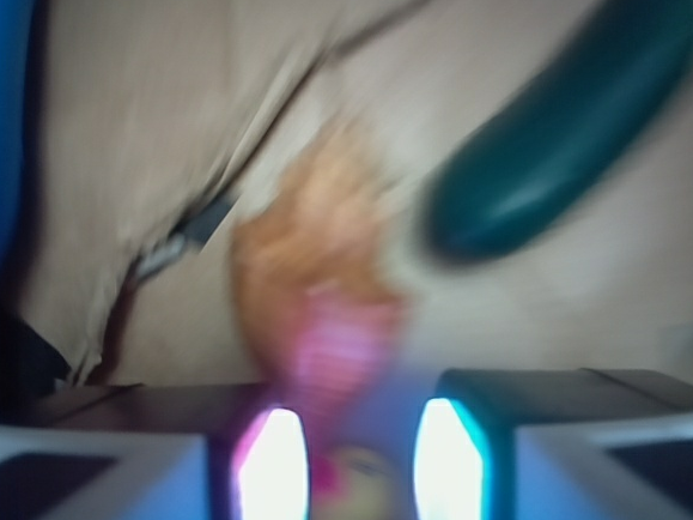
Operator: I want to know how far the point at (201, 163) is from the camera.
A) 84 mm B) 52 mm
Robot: A
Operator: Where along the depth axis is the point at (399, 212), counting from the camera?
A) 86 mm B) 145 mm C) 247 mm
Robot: A
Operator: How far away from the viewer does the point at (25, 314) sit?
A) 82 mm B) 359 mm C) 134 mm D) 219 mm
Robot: A
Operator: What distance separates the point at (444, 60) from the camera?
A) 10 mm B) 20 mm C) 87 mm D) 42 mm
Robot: C
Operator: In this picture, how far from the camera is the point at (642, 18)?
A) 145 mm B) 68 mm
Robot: B
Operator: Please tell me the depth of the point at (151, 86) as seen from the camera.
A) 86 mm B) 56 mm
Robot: A
